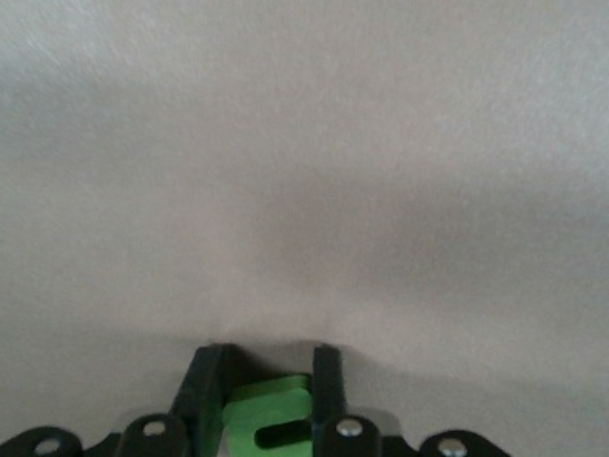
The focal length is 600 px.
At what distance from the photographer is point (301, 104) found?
0.150 meters

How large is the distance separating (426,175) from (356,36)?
3.9 cm

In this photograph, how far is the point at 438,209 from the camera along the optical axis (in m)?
0.155

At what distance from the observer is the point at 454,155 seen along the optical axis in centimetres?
15.2

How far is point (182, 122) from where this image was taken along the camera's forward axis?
0.497 ft

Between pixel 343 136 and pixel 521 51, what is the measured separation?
5.0cm

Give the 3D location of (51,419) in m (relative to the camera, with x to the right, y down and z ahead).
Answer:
(-0.069, 0.052, 0.167)

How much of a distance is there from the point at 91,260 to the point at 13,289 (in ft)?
0.076

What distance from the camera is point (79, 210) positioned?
0.512 feet

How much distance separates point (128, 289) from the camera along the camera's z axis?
0.160m

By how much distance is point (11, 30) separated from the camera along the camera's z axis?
0.484 feet

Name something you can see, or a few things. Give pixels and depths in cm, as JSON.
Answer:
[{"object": "green letter", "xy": [270, 428], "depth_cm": 16.0}]

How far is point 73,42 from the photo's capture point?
148mm

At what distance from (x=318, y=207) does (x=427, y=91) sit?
0.133 feet

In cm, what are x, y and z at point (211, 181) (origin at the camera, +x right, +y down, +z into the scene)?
(-2.4, -1.2, 15.4)
